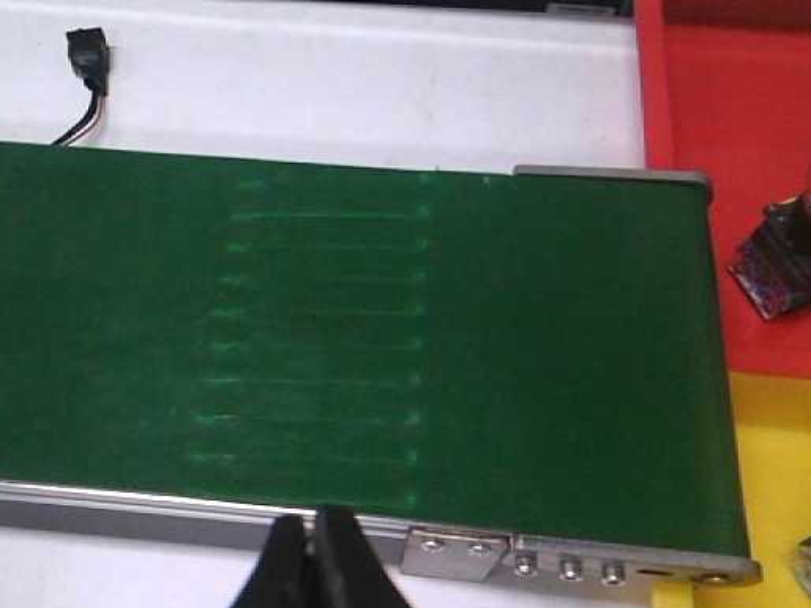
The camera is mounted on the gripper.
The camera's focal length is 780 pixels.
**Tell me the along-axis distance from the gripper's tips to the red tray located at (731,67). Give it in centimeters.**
36.1 cm.

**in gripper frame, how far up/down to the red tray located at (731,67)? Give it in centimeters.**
Up 7.1 cm.

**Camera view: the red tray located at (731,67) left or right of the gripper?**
Right.

